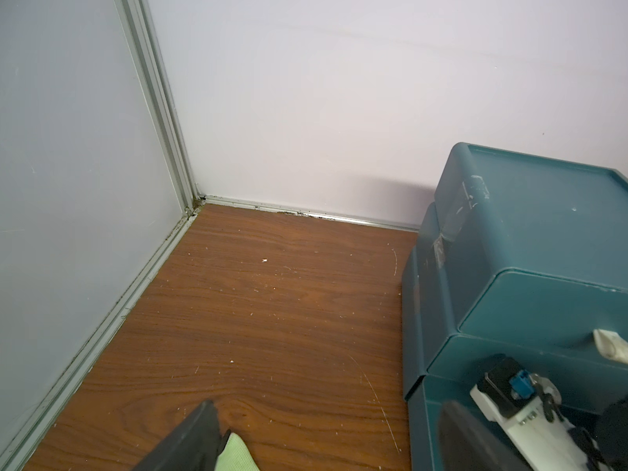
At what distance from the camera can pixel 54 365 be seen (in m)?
0.33

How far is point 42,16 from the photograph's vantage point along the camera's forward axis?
30.9cm

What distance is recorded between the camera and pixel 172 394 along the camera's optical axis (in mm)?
306

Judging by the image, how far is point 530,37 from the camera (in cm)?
37.1

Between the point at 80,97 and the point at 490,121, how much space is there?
0.59 meters

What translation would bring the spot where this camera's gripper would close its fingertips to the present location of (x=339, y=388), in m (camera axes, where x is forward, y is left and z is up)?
(0.226, -0.028, -0.123)

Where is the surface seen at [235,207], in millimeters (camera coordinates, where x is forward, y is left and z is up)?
(576, 166, 52)

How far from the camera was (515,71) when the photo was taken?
1.297ft

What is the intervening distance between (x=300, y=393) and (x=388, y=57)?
46.5cm

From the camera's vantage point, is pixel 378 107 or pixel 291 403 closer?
pixel 291 403

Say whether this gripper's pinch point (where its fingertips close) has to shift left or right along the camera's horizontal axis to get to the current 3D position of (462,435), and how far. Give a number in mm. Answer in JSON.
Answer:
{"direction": "right", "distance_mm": 38}

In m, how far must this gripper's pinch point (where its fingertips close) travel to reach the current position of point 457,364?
0.20

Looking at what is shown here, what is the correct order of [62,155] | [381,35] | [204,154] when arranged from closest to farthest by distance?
[62,155] → [381,35] → [204,154]

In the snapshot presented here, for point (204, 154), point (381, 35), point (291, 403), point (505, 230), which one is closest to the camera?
point (505, 230)

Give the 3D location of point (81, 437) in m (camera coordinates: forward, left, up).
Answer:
(0.274, 0.244, -0.198)

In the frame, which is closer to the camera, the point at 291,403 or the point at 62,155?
the point at 291,403

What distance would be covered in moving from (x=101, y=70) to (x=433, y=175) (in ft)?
1.77

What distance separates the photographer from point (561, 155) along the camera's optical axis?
0.45 m

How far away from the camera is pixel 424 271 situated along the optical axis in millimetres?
324

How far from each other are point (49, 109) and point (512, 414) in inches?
20.80

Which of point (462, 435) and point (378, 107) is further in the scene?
point (378, 107)

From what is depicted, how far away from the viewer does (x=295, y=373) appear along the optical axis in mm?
329

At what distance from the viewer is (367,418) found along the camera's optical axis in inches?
11.58

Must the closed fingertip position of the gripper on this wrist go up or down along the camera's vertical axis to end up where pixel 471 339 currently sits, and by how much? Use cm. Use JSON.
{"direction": "down", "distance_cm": 2.3}

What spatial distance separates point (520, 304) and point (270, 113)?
46.6cm

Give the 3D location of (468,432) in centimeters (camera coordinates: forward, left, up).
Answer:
(6.9, -4.4, -5.2)

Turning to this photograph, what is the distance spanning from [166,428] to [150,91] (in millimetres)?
466
